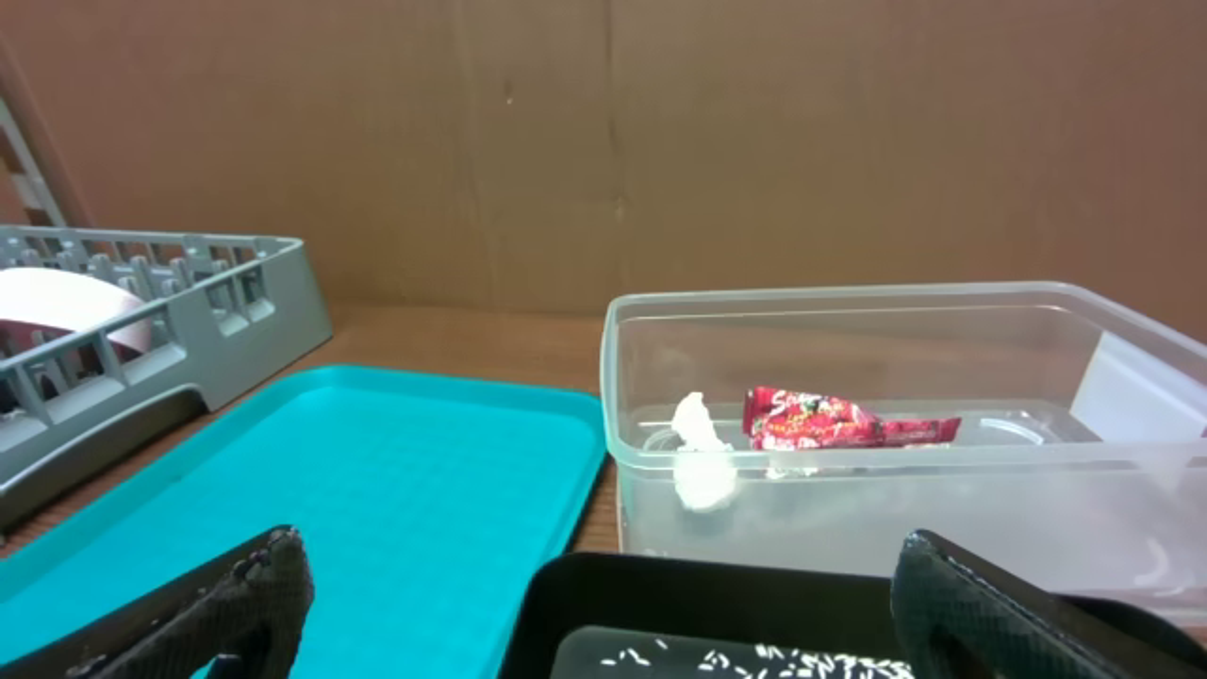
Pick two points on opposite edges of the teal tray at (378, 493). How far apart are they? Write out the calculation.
True span ≈ 31.4 cm
Edges: (63, 522), (578, 522)
Apparent span = 578 - 63 = 515 px
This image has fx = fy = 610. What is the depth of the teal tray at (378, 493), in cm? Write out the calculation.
Depth = focal length * true span / apparent span = 610 * 31.4 / 515 = 37.2 cm
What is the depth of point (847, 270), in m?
0.572
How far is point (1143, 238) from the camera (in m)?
0.501
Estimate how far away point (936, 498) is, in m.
0.263
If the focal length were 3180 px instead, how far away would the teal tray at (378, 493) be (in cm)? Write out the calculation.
Depth = focal length * true span / apparent span = 3180 * 31.4 / 515 = 193.9 cm
